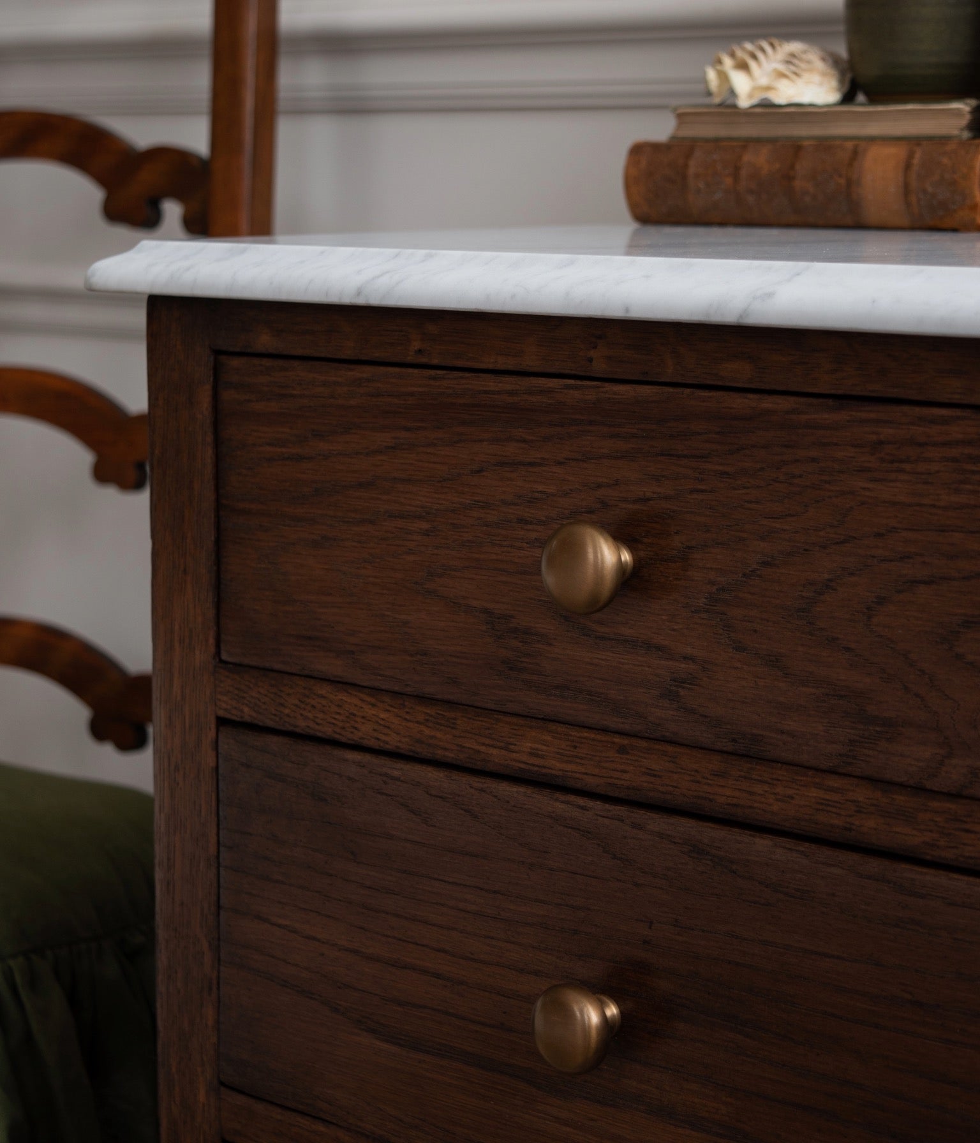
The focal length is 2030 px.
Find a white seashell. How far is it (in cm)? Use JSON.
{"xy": [778, 73], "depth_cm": 94.9}
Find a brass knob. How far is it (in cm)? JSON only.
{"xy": [584, 567], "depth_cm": 69.8}
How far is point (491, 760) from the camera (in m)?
0.753
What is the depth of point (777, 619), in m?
0.695
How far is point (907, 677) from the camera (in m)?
0.679
